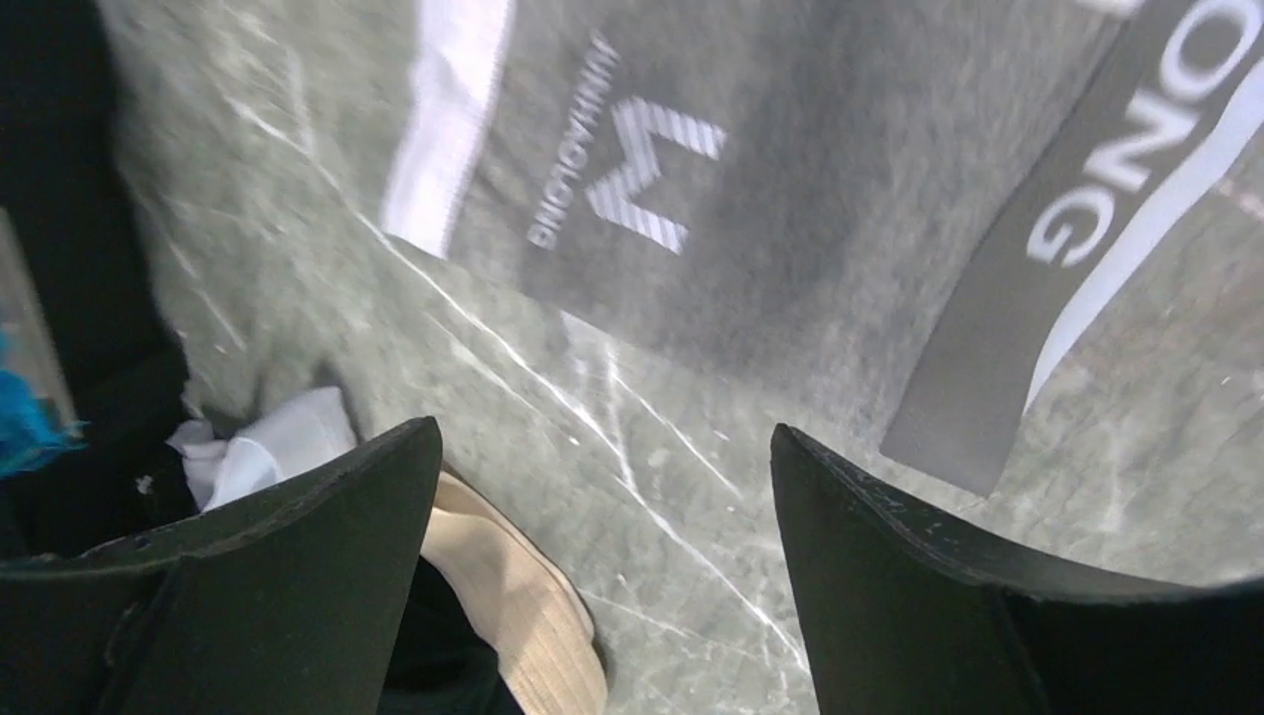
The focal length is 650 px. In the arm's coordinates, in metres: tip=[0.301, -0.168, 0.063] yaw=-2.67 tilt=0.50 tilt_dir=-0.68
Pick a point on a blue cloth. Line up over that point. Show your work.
Blue cloth: pixel (33, 443)
Spot straight below the gripper: (649, 347)
Error right in the image ≈ -0.143 m
Error up in the image ≈ -0.009 m
Image right, in the arm's axes = (cos(yaw), sin(yaw)) = (cos(-2.67), sin(-2.67)) = (-0.891, -0.454)
Image up, in the arm's axes = (-sin(yaw), cos(yaw)) = (0.454, -0.891)
Move = error right * image right + error up * image up = -0.143 * (-0.891, -0.454) + (-0.009) * (0.454, -0.891) = (0.123, 0.073) m
Goal = tip + move = (0.301, -0.168) + (0.123, 0.073) = (0.424, -0.095) m
Distance to move = sqrt(0.123^2 + 0.073^2) = 0.143 m
Lined up already (within 0.02 m)? 0.143 >= 0.02, so no
